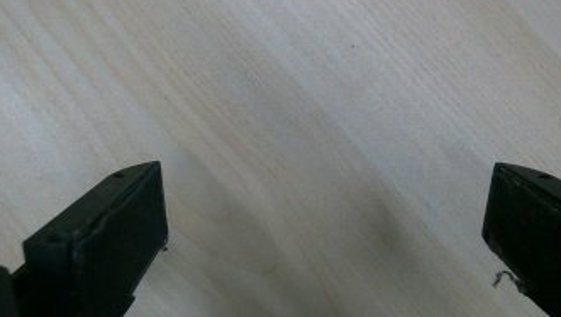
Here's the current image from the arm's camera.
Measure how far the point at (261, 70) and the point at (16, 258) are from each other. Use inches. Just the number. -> 3.7
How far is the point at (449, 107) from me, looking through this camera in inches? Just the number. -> 5.0
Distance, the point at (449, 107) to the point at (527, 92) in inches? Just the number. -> 1.2
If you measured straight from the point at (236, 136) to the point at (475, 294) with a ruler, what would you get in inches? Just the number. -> 3.8
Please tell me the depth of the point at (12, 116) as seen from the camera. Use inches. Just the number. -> 4.5
